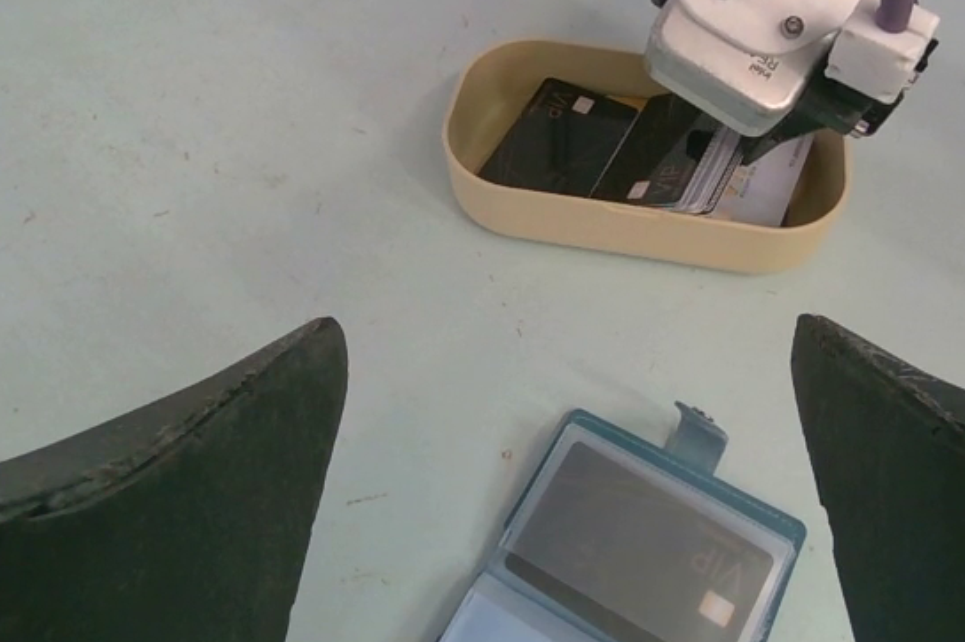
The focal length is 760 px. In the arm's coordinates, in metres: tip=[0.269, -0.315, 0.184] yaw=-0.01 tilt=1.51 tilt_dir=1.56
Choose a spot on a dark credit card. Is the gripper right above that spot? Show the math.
Dark credit card: at (621, 550)
Spot straight below the gripper: (558, 550)
Offset right in the picture ≈ 0.023 m
Offset up in the picture ≈ -0.001 m
Picture right, in the arm's axes = (cos(yaw), sin(yaw)) = (cos(-0.01), sin(-0.01)) = (1.000, -0.010)
Picture up, in the arm's axes = (-sin(yaw), cos(yaw)) = (0.010, 1.000)
Move = offset right × picture right + offset up × picture up = 0.023 × (1.000, -0.010) + (-0.001) × (0.010, 1.000) = (0.023, -0.001) m
Target = tip + move = (0.269, -0.315) + (0.023, -0.001) = (0.292, -0.316) m
Distance to move = √(0.023² + (-0.001)²) = 0.023 m
Lined up (within 0.02 m)? 0.023 ≥ 0.02, so no
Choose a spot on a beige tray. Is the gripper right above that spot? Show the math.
Beige tray: at (621, 229)
Spot straight below the gripper: (558, 550)
Offset right in the picture ≈ 0.027 m
Offset up in the picture ≈ 0.134 m
Picture right, in the arm's axes = (cos(yaw), sin(yaw)) = (cos(-0.01), sin(-0.01)) = (1.000, -0.010)
Picture up, in the arm's axes = (-sin(yaw), cos(yaw)) = (0.010, 1.000)
Move = offset right × picture right + offset up × picture up = 0.027 × (1.000, -0.010) + 0.134 × (0.010, 1.000) = (0.028, 0.134) m
Target = tip + move = (0.269, -0.315) + (0.028, 0.134) = (0.297, -0.181) m
Distance to move = √(0.028² + 0.134²) = 0.137 m
Lined up (within 0.02 m)? 0.137 ≥ 0.02, so no
